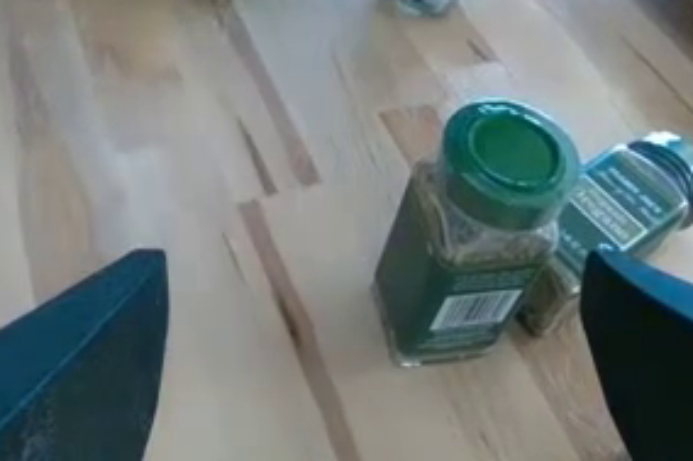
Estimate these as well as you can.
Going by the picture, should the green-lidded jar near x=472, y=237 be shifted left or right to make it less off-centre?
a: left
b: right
a

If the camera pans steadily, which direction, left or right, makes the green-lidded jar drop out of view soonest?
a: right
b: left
b

